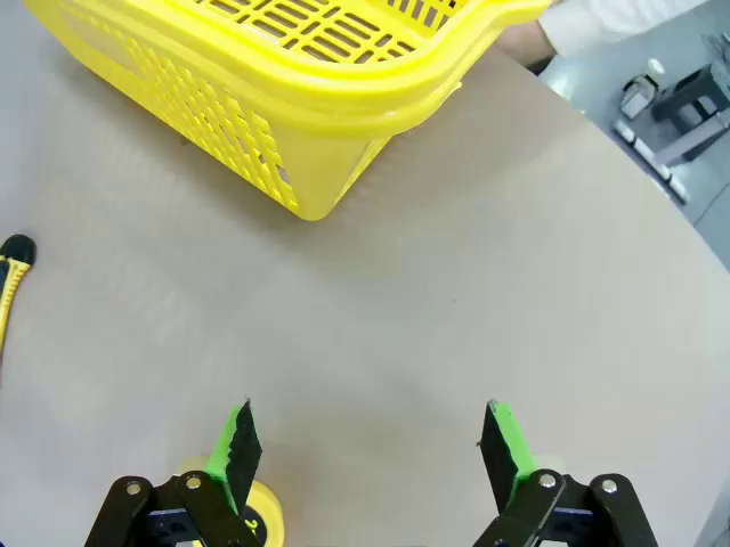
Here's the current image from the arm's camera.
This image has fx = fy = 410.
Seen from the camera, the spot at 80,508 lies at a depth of 20.0 centimeters.
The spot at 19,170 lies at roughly 23.9 centimeters from the camera.
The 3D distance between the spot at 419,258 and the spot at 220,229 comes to 12.9 centimeters.
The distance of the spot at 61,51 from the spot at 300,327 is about 34.4 centimeters.
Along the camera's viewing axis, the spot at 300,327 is 24.7 centimeters out.
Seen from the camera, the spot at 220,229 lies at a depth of 25.2 centimeters.
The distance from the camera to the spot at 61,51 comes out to 26.4 centimeters.
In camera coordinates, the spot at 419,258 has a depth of 26.6 centimeters.
